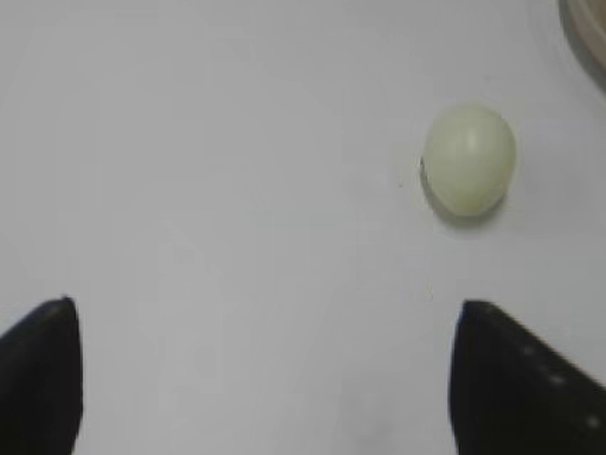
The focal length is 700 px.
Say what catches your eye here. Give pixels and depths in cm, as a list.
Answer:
- plate (602, 22): 45.5 cm

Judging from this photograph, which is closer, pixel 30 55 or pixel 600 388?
pixel 600 388

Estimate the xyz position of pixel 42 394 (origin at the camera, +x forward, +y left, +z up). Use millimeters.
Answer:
(101, 37, -24)

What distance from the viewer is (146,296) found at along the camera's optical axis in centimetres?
36.7

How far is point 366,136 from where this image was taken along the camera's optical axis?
416 mm

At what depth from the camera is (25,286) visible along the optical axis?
36.5 centimetres

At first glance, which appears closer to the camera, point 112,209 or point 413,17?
point 112,209

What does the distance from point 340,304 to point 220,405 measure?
3.13 inches

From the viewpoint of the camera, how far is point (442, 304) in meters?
0.38

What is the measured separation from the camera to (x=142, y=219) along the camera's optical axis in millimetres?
385

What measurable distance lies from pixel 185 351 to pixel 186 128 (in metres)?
0.13

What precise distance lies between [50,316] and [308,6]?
0.39 m

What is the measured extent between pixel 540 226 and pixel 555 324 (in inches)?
2.15

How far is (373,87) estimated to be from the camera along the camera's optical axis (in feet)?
1.42

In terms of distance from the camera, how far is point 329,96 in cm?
42.7

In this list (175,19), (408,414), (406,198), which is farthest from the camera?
(175,19)

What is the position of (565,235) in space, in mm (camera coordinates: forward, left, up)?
(396, -142, -3)

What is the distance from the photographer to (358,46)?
0.45m
